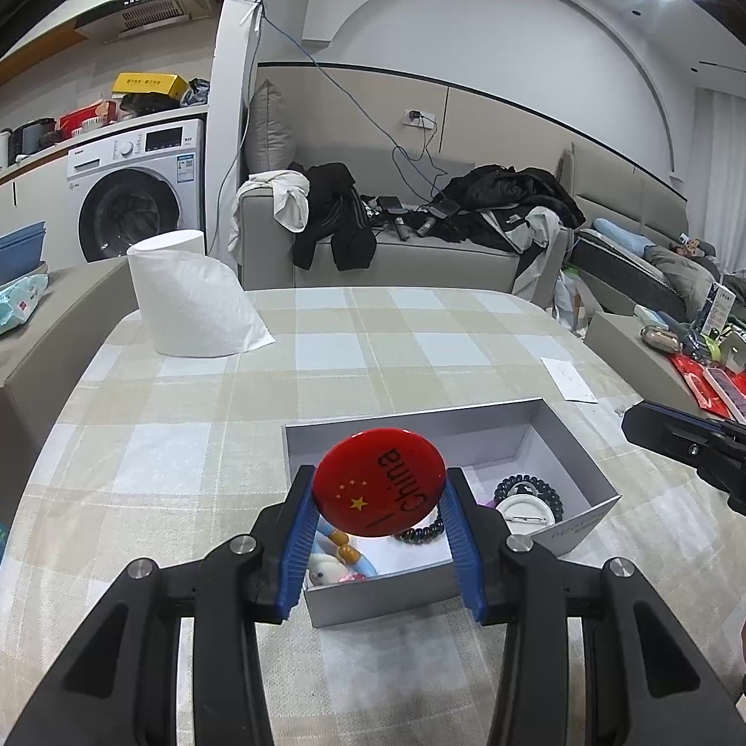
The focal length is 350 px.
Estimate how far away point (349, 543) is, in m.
0.201
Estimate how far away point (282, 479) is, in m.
0.236
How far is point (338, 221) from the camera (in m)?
1.161
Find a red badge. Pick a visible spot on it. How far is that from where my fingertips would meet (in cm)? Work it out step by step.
Where the fingertips would meet: pixel (376, 483), depth ≈ 13.1 cm
Red badge: pixel (379, 482), depth ≈ 10.3 cm
Ahead = object depth - fingertip depth = 10.3 - 13.1 = -2.8 cm
Right of the fingertips ≈ 0.1 cm
Down from the fingertips ≈ -0.8 cm
Straight-line distance = √(ahead² + right² + down²) = √((-2.8)² + 0.1² + (-0.8)²) = 2.9 cm
